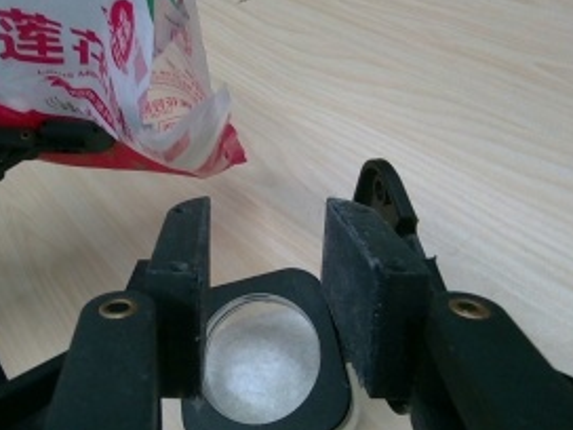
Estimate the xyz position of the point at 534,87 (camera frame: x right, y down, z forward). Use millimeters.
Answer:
(172, -90, 342)

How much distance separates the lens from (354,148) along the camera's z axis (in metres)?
0.35

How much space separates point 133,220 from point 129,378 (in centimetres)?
31.9

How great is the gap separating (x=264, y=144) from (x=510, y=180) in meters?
0.17

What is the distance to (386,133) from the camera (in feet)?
1.14

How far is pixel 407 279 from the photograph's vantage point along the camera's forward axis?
0.247 ft

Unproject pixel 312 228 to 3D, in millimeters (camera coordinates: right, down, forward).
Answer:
(17, 9, 321)

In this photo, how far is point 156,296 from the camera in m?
0.07

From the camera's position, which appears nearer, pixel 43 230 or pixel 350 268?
pixel 350 268

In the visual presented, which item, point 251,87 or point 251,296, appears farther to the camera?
point 251,87

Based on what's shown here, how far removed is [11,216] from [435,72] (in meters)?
0.38

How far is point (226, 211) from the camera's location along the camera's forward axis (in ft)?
1.12

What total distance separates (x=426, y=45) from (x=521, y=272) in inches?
7.82

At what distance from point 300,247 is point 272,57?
19.1cm

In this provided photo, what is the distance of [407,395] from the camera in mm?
81

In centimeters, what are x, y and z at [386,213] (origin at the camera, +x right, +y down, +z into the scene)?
(3.1, 0.0, 14.9)

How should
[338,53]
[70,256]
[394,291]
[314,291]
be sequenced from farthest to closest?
[338,53], [70,256], [314,291], [394,291]

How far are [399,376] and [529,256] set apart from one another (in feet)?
0.79

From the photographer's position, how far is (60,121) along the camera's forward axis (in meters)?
0.23

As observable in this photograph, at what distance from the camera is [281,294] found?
0.21 m

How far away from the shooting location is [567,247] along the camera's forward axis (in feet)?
0.93

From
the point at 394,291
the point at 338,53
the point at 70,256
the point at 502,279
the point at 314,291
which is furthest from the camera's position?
the point at 338,53

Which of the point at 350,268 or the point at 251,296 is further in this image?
the point at 251,296
